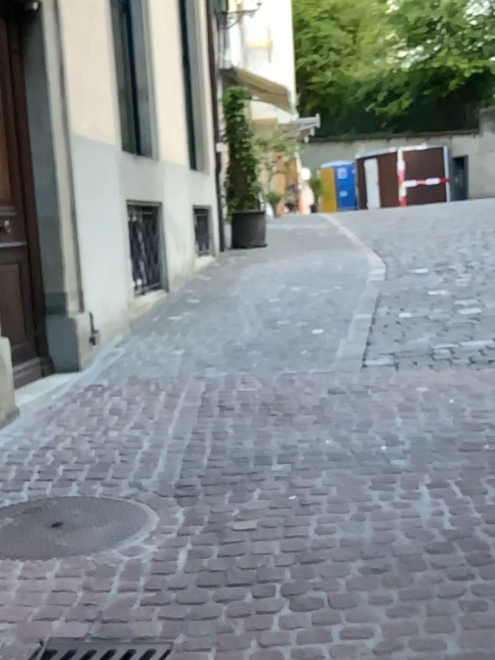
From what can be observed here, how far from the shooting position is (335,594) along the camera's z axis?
312 centimetres

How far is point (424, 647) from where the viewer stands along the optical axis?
2.71 m

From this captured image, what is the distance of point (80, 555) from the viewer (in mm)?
3603

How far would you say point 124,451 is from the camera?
15.7 ft

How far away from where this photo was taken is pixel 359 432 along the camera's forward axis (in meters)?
4.82

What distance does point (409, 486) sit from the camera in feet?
13.2
